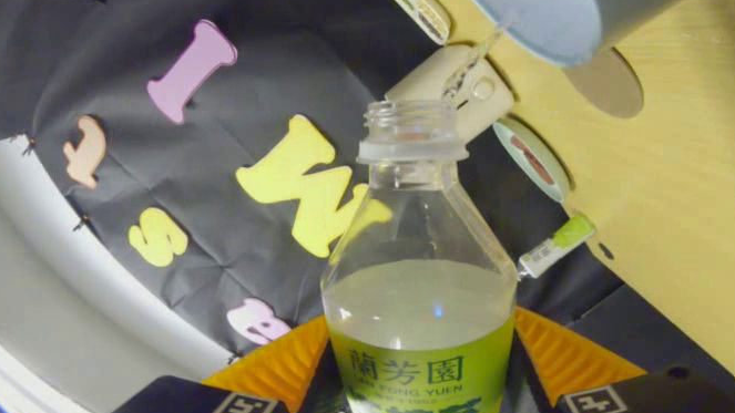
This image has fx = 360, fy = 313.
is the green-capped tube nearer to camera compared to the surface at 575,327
yes
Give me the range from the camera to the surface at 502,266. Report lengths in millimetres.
approx. 96 millimeters
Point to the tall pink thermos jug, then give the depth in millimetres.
I don't see the tall pink thermos jug anywhere in the frame.
